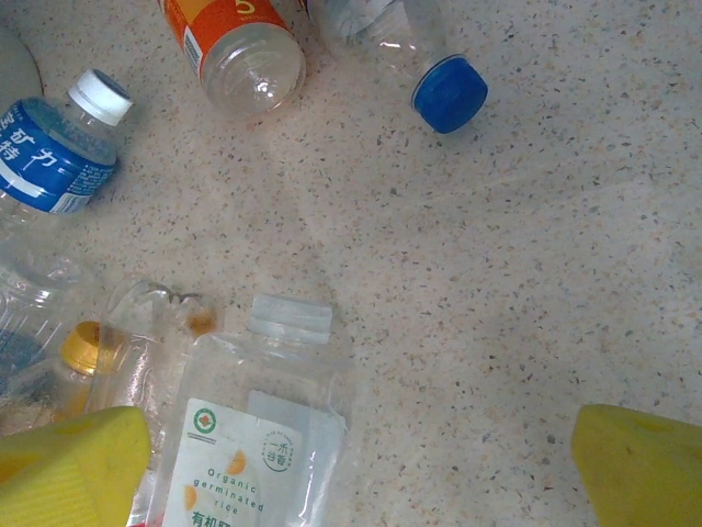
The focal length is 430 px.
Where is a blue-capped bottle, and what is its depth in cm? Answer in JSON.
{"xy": [422, 55], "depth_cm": 19.5}
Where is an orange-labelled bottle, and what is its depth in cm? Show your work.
Location: (236, 55)
Edges: (193, 67), (281, 19)
Apparent span = √((281 - 193)² + (67 - 19)²) = 100 px
Physical span ≈ 5.2 cm
Depth = focal length · physical span / apparent span = 430 · 5.2 / 100 = 22.4 cm
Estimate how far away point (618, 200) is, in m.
0.200
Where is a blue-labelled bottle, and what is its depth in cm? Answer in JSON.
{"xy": [48, 165], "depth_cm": 25.6}
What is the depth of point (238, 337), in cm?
21.0
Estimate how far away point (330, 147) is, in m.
0.253
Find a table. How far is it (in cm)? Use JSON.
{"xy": [525, 275], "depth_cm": 20.8}
